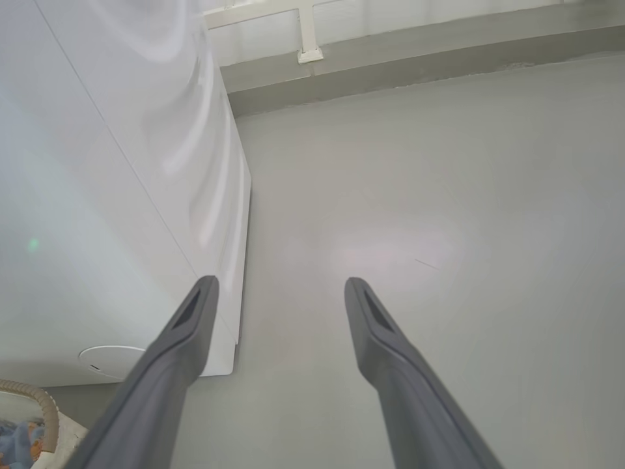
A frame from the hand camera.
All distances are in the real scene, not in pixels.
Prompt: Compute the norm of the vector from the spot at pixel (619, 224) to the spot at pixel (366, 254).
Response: 39 cm.

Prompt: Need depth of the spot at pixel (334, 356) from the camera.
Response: 43 cm.

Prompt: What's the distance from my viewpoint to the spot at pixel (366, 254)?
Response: 55 cm.

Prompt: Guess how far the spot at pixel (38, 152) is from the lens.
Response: 15 cm.

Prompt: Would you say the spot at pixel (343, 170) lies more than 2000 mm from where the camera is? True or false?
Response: False.

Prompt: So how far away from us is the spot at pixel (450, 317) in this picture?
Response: 46 cm.

